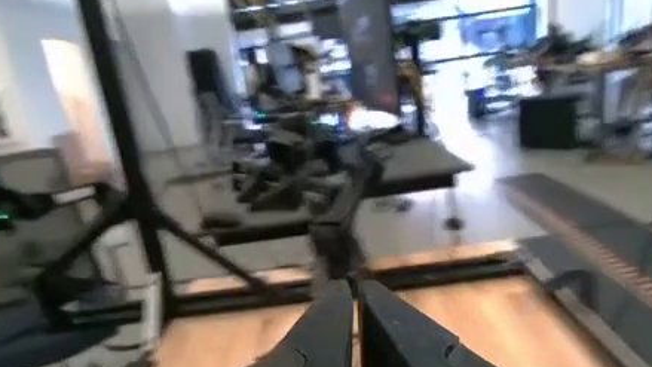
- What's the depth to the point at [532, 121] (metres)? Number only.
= 5.13
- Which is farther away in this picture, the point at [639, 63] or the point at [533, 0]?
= point at [533, 0]
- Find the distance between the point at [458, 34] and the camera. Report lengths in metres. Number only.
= 5.43
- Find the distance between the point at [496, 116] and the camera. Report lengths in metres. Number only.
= 5.61
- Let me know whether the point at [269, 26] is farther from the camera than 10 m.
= No
